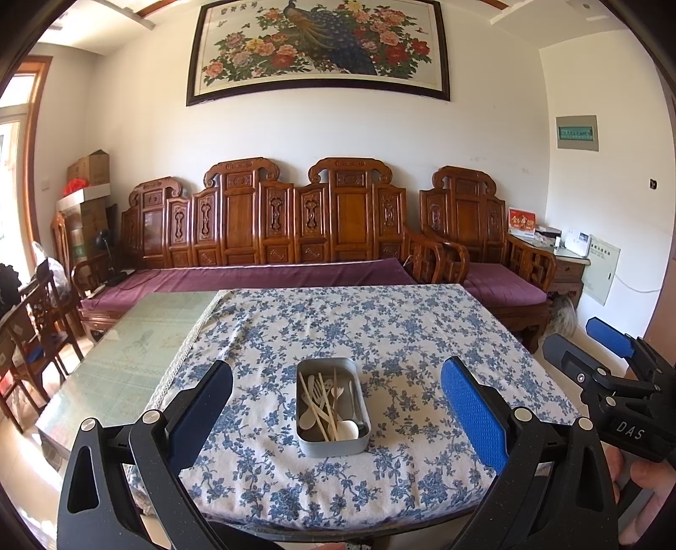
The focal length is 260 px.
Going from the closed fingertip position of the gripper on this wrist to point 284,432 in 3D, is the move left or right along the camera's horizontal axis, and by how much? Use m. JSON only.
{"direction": "left", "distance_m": 0.098}

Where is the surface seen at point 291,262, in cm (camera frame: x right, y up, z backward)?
(-28.8, 16.2, -161.1)

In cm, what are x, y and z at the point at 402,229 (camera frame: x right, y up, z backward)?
(41.6, 37.2, -160.3)

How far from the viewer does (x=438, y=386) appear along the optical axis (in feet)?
1.72

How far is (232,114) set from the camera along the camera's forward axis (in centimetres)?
134.2

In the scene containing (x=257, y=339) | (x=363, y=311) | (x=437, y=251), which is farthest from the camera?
(x=437, y=251)

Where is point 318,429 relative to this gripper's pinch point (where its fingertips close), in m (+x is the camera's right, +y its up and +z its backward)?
(-0.034, -0.218, -0.285)

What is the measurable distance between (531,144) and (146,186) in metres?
3.04

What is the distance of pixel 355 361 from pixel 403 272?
3.019 feet

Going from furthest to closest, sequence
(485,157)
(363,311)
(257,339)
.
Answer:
(485,157), (363,311), (257,339)

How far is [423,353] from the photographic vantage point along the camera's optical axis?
0.64 metres

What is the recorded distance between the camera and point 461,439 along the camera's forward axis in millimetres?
388

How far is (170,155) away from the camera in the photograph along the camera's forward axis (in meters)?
1.40

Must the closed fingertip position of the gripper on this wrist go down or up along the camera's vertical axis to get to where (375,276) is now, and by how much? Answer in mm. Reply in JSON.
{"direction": "up", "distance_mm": 99}

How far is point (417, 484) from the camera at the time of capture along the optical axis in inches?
12.52

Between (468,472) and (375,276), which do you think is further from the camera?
(375,276)

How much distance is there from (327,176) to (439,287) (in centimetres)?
99.4

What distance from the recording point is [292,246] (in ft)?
5.22

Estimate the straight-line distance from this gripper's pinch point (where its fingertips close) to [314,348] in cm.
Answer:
54.9

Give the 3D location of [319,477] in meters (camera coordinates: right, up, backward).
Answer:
(-0.030, -0.306, -0.340)

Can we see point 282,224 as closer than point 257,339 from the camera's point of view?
No

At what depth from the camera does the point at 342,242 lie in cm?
160.5

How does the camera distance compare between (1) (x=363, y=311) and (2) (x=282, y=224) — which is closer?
(1) (x=363, y=311)

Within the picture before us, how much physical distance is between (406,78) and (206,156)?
4.765 ft

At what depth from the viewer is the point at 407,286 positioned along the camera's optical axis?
1017 millimetres

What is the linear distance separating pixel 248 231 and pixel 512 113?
2.22 m

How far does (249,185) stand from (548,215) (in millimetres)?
2420
